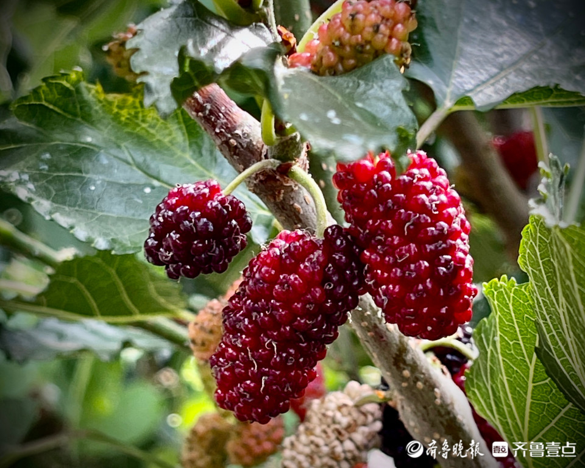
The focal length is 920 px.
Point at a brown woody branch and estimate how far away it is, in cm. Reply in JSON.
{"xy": [252, 152], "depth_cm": 13.0}
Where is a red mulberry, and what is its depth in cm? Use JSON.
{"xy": [284, 320], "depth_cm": 11.8}
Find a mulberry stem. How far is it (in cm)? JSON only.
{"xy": [315, 195], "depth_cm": 12.5}
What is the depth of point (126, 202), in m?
0.168
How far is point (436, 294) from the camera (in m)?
0.116
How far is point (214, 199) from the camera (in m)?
0.125
